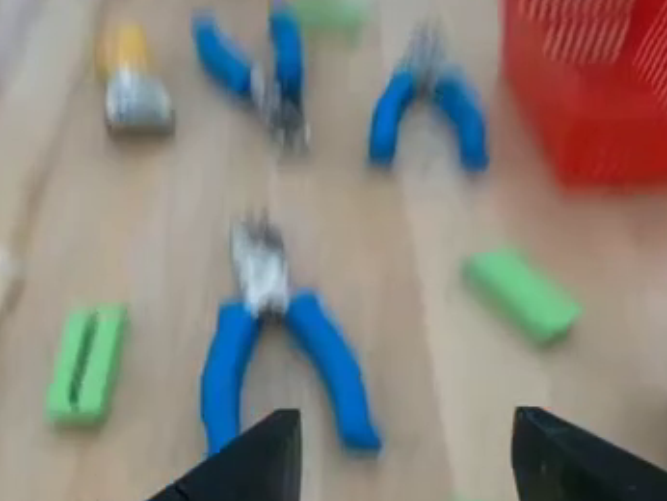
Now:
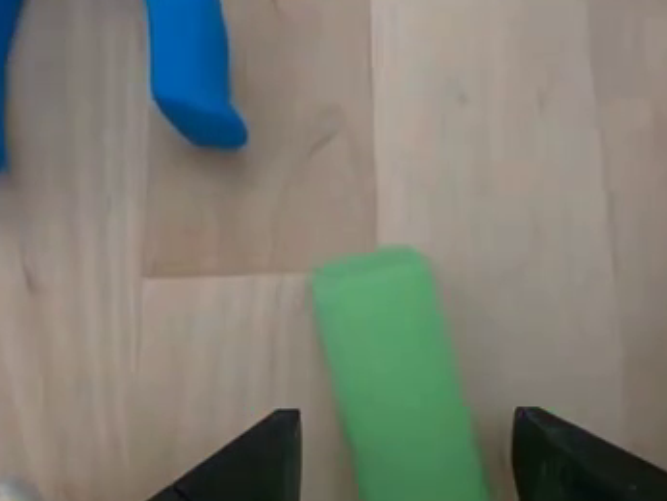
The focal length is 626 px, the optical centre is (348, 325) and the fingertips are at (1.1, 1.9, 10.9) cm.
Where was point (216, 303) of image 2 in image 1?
out of view
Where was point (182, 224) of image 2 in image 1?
[344, 495]
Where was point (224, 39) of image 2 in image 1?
[362, 386]
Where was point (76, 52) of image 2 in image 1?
[275, 395]
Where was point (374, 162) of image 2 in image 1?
[447, 452]
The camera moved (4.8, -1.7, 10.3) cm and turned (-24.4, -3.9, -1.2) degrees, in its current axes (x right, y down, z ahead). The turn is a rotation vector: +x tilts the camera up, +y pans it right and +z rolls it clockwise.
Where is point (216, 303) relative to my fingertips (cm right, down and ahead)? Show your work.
Match in image 1: out of view, so can't triangulate
Estimated depth ≈ 12.4 cm
Right of the camera = (x - centre x) * depth / focal length = (216 - 348) * 12.4 / 626 = -2.6 cm
Down from the camera = (y - centre y) * depth / focal length = (303 - 325) * 12.4 / 626 = -0.4 cm
From the fingertips = (right, down, depth) - fingertips = (-2.6, -0.4, 12.4) - (1.1, 1.9, 10.9) = (-3.7, -2.3, 1.5) cm
Between the fingers? no
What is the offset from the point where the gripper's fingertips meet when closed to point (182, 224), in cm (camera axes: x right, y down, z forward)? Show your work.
Match in image 1: (344, 495)
Lens distortion: small
Without the rotation = (344, 495) rotated by (24.4, 3.9, 1.2) degrees = (386, 224)
Shift in x = 386 - 182 = 204 px
Pixels from centre = 386 - 348 = 38 px
Depth = (focal length * move right - pixels from centre * move ahead) / shift = (626 * 4.8 - 38 * 10.3) / 204 = (3004.8 - 391.4) / 204 = 2613.4 / 204 = 12.8 cm
Right of the camera = (x - centre x) * depth / focal length = (182 - 348) * 12.8 / 626 = -3.4 cm
Down from the camera = (y - centre y) * depth / focal length = (224 - 325) * 12.8 / 626 = -2.1 cm
From the fingertips = (right, down, depth) - fingertips = (-3.4, -2.1, 12.8) - (1.1, 1.9, 10.9) = (-4.5, -4.0, 1.9) cm
Between the fingers? no
